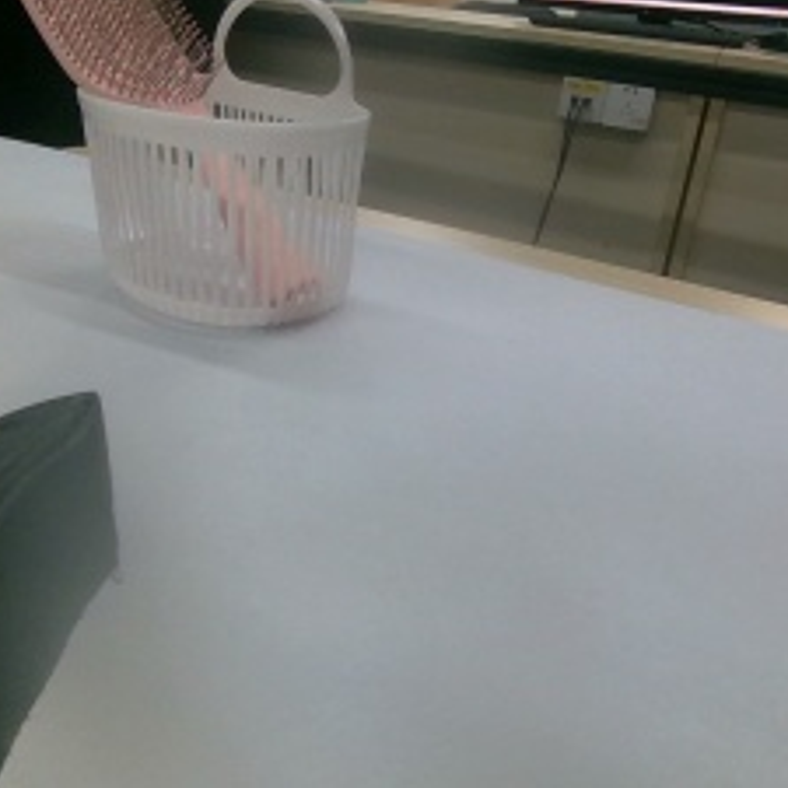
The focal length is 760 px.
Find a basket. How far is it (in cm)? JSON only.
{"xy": [222, 176], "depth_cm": 30.7}
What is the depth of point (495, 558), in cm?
22.6
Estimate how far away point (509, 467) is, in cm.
26.9
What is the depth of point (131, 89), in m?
0.368
